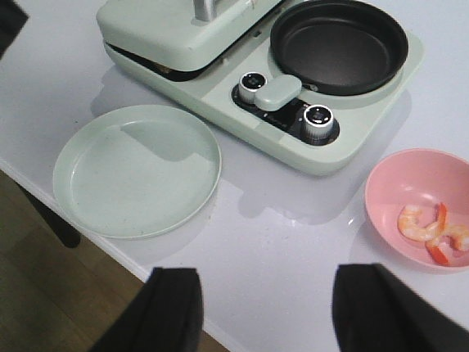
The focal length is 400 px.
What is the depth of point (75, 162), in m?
0.472
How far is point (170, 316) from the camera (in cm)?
9.6
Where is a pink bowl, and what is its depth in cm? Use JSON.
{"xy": [424, 178], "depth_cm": 43.5}
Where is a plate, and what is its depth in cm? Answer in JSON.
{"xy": [135, 173], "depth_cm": 46.7}
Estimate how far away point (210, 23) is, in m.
0.435
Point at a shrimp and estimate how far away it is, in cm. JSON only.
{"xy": [408, 218], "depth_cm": 42.6}
